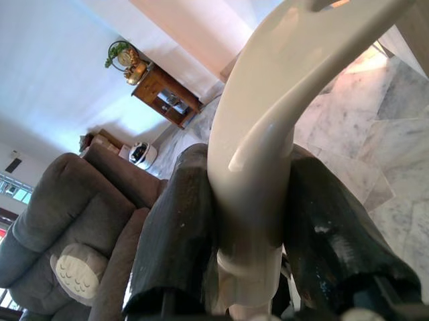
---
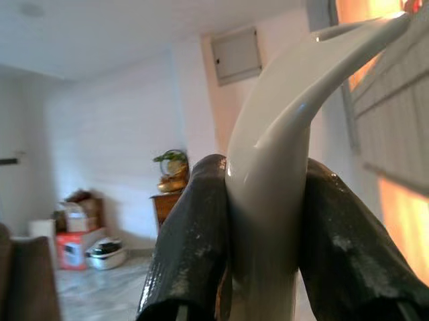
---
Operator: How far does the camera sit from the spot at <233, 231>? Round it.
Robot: That's 3 in.
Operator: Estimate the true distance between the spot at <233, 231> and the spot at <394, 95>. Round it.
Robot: I'd say 50 in.
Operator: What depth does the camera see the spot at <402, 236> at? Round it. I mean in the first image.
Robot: The camera is 32 in from the spot at <402, 236>.
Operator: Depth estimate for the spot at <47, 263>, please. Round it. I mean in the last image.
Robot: It's about 34 in away.
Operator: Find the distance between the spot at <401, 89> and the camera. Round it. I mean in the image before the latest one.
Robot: Maybe 42 in.
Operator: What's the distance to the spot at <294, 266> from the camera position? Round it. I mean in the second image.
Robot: Around 3 in.
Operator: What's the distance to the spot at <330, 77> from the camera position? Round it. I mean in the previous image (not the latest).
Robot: Somewhere near 3 in.
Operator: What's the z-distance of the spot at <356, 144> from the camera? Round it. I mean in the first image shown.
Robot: That's 44 in.
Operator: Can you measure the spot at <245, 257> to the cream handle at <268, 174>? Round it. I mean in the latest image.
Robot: I'd say 1 in.
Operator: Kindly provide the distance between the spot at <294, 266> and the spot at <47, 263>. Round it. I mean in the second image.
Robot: Roughly 39 in.
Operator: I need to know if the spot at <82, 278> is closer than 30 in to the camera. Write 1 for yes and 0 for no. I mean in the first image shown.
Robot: 0
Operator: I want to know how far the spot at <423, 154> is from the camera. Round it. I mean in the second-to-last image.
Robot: It's roughly 35 in from the lens.
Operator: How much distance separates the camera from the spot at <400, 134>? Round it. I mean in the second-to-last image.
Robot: It's about 39 in away.
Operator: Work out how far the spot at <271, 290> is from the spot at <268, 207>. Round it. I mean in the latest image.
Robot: It's about 1 in.
